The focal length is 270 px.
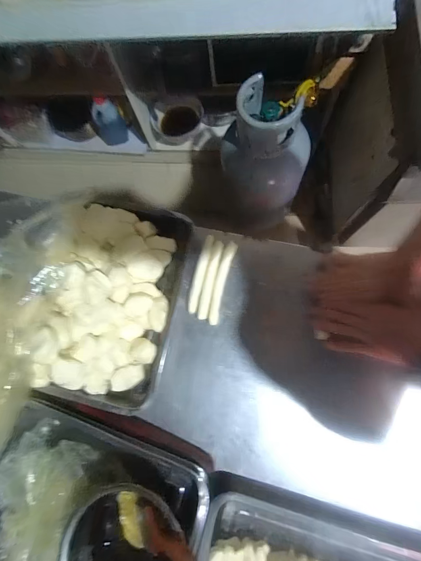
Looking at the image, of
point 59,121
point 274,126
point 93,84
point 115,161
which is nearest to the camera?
point 274,126

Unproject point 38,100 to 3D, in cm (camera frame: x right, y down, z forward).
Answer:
(-75.9, -79.3, 119.7)

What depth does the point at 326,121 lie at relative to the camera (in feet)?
3.797

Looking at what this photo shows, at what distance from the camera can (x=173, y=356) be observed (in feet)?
1.690

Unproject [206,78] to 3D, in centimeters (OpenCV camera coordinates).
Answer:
(-1.5, -72.7, 97.6)

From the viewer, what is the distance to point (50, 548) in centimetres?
42.5

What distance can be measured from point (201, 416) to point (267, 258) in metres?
0.326

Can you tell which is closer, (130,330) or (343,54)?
(130,330)

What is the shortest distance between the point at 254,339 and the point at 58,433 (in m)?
0.395

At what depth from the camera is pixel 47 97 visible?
3.857 ft

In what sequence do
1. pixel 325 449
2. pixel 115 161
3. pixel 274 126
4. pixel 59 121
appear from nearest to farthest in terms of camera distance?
1. pixel 325 449
2. pixel 274 126
3. pixel 59 121
4. pixel 115 161

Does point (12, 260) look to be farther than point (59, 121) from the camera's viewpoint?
No

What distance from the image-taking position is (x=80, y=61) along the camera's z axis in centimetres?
99.2

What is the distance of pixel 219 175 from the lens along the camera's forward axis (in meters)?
1.419

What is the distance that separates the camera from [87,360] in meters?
0.474

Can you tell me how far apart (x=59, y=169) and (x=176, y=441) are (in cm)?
159.9

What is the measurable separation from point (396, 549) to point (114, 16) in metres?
1.267

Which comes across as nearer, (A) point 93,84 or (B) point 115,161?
(A) point 93,84

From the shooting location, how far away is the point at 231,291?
0.534m

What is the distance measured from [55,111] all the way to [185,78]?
68.2 centimetres

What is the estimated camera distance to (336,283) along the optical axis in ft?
1.647

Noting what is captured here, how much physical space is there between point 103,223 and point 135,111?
91.3 centimetres

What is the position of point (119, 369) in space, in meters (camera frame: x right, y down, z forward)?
(-0.168, 0.165, 0.504)
